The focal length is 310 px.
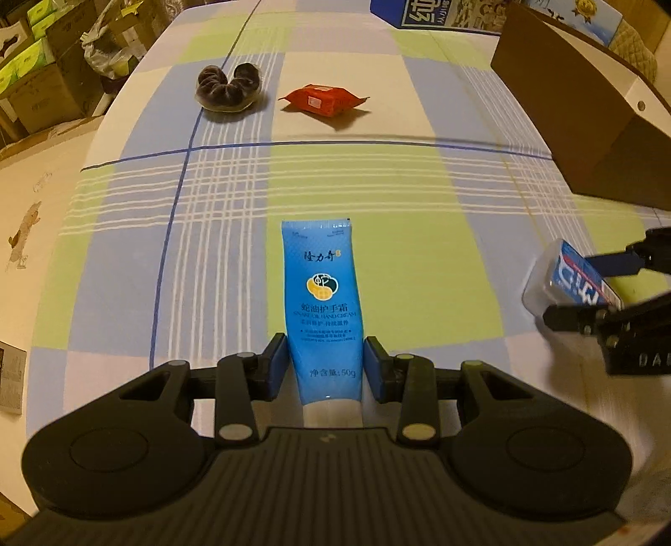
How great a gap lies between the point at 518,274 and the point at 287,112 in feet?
0.769

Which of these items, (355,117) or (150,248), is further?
(355,117)

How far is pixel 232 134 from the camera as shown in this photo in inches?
9.62

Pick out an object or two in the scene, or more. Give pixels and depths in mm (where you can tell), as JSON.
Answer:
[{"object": "brown open box", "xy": [587, 113]}, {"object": "checked tablecloth", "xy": [377, 189], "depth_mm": 224}, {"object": "blue hand cream tube", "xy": [320, 303], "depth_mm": 154}, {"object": "red sachet", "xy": [325, 98], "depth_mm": 234}]

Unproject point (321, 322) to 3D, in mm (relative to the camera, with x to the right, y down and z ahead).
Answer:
(-3, 27, 152)

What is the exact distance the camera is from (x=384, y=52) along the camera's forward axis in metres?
0.324

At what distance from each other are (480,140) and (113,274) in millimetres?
333

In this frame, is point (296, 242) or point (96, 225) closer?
point (296, 242)

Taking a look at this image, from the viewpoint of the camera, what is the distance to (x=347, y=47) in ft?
1.065

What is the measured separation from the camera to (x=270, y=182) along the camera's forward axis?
0.223 meters

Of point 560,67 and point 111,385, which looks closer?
point 111,385

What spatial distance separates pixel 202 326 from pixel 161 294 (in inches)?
1.48

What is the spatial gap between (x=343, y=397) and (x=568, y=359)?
165mm

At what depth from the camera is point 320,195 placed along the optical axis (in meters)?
0.219

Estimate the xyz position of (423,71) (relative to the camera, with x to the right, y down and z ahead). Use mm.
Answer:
(114, -233, 309)

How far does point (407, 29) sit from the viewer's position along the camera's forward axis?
14.59 inches

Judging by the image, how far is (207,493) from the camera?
0.134 ft

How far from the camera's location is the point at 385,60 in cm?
31.4
